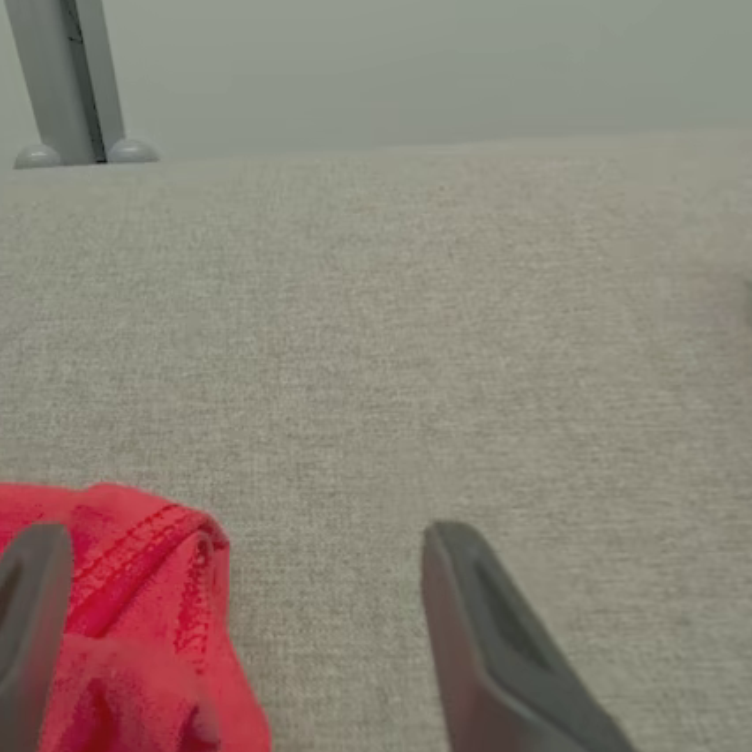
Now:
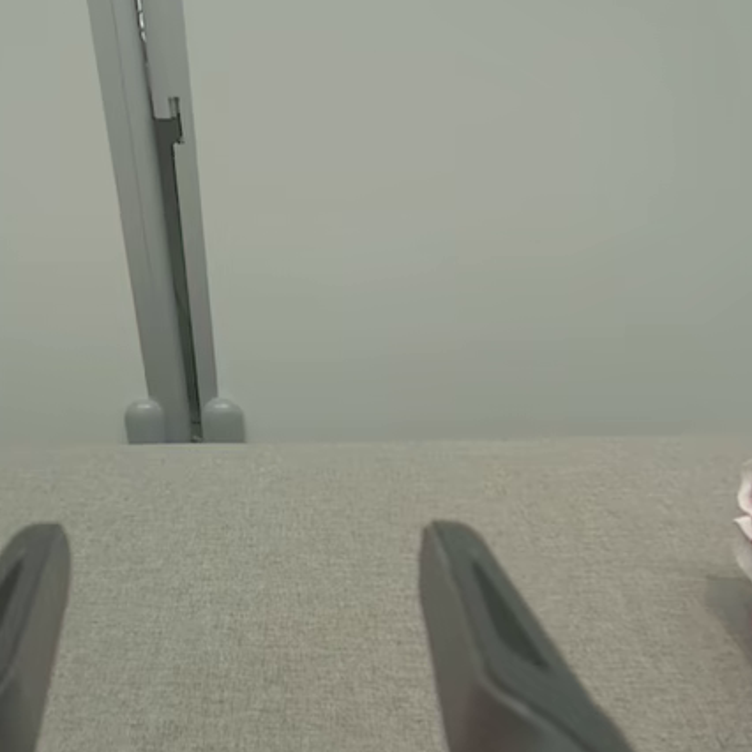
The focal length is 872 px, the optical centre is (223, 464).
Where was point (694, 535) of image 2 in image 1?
[725, 233]
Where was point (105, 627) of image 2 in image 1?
out of view
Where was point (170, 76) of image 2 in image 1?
out of view
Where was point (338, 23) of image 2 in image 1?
out of view
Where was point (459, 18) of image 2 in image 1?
out of view
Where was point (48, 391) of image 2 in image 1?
out of view
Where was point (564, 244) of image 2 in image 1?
out of view
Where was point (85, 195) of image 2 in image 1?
out of view
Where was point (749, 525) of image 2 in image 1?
out of view
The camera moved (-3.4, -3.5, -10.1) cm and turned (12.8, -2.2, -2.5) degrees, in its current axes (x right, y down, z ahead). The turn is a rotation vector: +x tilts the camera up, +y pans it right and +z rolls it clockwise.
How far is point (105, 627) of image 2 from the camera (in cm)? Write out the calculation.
Match in image 1: out of view, so can't triangulate
Depth ≈ 34.0 cm
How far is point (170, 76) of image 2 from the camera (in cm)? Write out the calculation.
Match in image 1: out of view, so can't triangulate
Depth ≈ 68.2 cm
